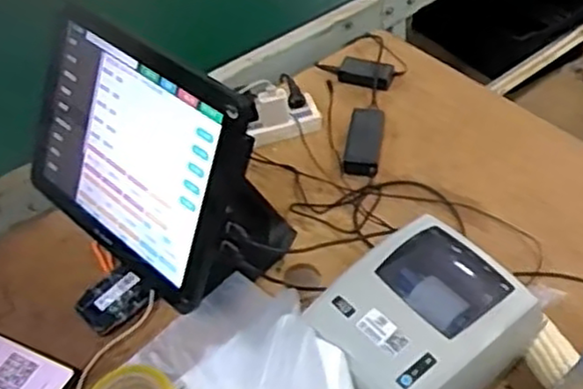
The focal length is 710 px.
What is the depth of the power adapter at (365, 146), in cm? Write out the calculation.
Endpoints: (370, 105), (358, 176)
Actual size ≈ 12.0 cm
Size in the image = √((370 - 358)² + (176 - 105)²) = 72 px
Depth = focal length · actual size / size in the image = 710 · 12.0 / 72 = 118.3 cm
